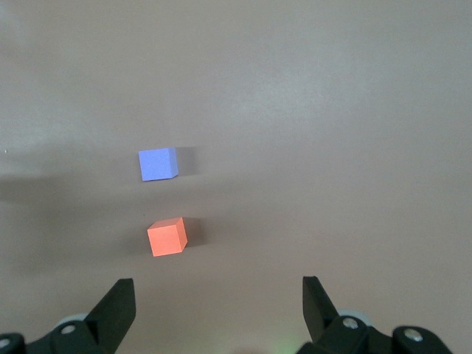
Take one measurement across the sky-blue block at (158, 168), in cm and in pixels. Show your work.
True span ≈ 6.2 cm
Endpoints: (156, 149), (160, 179)
Span in pixels = sqrt((160 - 156)^2 + (179 - 149)^2) = 30 px
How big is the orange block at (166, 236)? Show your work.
True span ≈ 7.5 cm
Endpoints: (150, 240), (185, 233)
Span in pixels = sqrt((185 - 150)^2 + (240 - 233)^2) = 36 px
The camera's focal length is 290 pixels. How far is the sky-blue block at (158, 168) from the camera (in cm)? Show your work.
Depth = focal length * true span / span in pixels = 290 * 6.2 / 30 = 59.9 cm
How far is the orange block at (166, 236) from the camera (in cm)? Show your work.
Depth = focal length * true span / span in pixels = 290 * 7.5 / 36 = 60.4 cm
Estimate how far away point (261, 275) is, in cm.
66.4
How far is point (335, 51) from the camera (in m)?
0.586
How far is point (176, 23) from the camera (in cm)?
58.6
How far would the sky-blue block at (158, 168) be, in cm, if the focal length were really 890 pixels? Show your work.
Depth = focal length * true span / span in pixels = 890 * 6.2 / 30 = 183.9 cm
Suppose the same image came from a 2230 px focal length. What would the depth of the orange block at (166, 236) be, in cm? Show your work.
Depth = focal length * true span / span in pixels = 2230 * 7.5 / 36 = 464.6 cm
